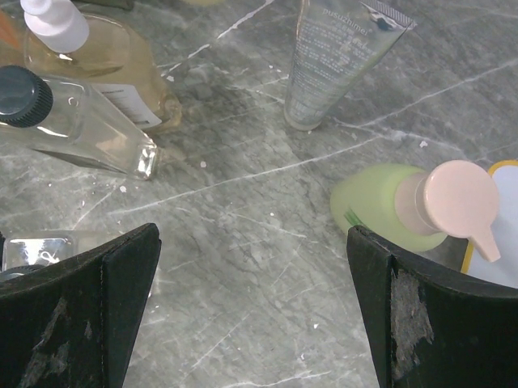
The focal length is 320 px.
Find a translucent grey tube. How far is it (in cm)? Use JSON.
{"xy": [344, 35], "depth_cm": 21.9}
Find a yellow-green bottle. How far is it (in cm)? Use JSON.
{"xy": [414, 206], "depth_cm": 20.8}
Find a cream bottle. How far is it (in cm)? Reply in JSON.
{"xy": [95, 48], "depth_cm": 21.9}
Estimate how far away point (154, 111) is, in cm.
31.2
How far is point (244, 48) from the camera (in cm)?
38.9
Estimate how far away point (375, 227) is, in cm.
26.3
